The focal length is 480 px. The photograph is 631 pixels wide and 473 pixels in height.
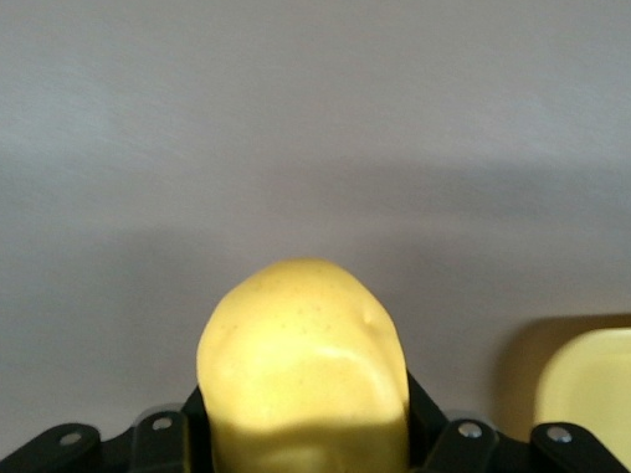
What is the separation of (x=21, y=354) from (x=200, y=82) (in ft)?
0.559

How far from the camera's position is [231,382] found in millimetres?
121

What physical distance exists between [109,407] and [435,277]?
18.9 centimetres

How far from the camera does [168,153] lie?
0.248 m

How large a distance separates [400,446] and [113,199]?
19.4 cm

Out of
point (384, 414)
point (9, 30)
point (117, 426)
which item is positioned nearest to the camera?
point (384, 414)

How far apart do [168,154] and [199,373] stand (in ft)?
0.485

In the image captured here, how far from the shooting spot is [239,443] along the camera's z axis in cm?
12.0

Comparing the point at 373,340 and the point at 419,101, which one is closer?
the point at 373,340

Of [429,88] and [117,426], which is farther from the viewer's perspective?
[117,426]

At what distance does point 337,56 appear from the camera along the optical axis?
241 mm

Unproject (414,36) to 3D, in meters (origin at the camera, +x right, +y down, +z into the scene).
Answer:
(0.051, -0.102, 0.240)

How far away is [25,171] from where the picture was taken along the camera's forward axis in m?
0.248

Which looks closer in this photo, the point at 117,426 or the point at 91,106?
the point at 91,106

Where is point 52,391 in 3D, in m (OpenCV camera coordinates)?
(-0.139, 0.082, 0.266)

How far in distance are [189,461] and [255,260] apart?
157 millimetres

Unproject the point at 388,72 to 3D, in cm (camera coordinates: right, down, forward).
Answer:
(3.7, -8.4, 24.2)

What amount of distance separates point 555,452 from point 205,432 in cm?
8.7

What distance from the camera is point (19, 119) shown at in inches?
9.62

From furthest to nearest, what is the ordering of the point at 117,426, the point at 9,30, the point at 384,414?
the point at 117,426 → the point at 9,30 → the point at 384,414

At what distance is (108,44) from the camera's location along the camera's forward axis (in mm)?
239

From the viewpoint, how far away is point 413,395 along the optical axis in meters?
0.133

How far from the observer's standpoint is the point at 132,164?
0.248 metres
